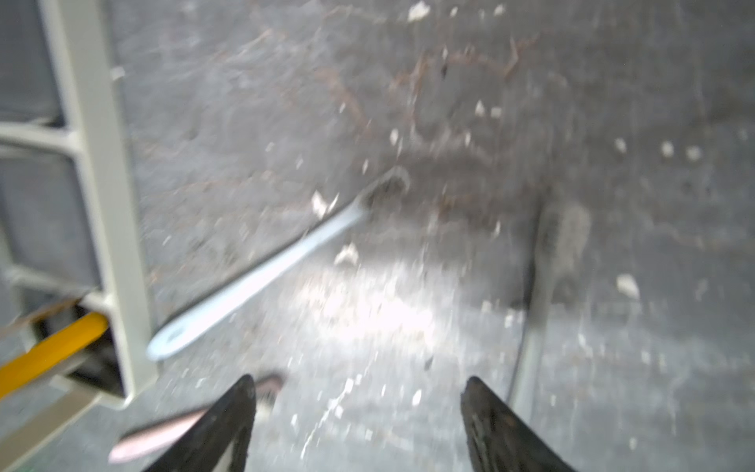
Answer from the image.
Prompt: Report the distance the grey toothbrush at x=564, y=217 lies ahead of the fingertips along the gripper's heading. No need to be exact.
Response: 3 centimetres

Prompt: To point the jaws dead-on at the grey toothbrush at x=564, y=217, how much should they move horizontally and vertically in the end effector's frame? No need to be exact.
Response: right by 7 centimetres, up by 5 centimetres

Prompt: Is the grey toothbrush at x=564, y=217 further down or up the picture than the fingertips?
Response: up

